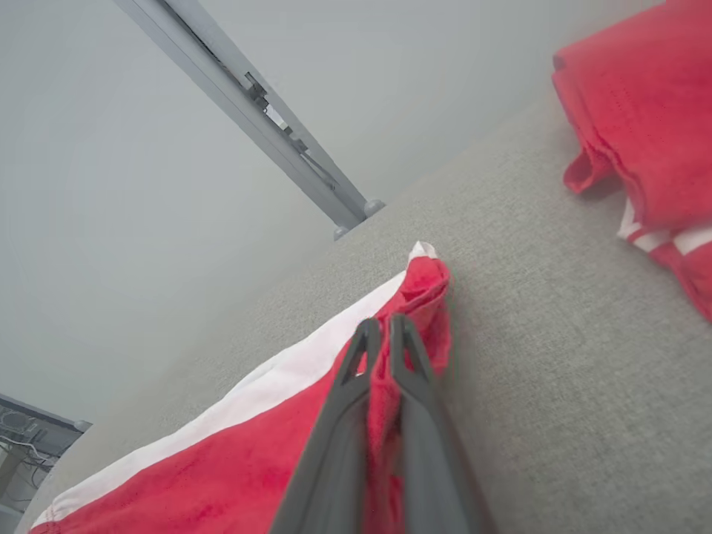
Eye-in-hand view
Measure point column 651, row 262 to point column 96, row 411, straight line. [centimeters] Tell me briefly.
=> My estimate is 118.5 cm.
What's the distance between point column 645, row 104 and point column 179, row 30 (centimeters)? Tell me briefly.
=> Somewhere around 49.4 cm.
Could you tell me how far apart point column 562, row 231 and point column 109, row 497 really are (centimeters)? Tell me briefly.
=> Looks like 31.4 cm.
